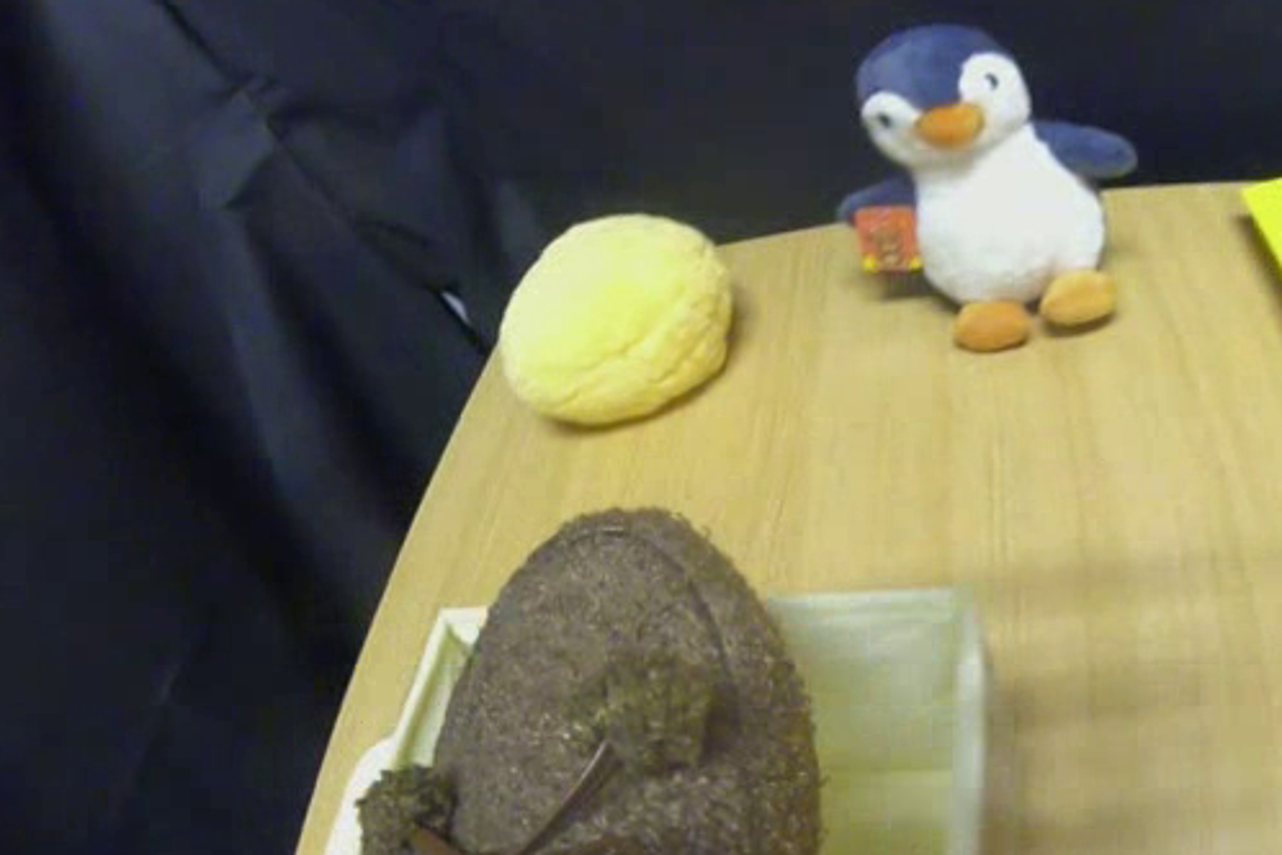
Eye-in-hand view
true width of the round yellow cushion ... 14.7 cm
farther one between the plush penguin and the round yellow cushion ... the round yellow cushion
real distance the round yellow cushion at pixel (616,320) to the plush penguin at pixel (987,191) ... 23.7 cm
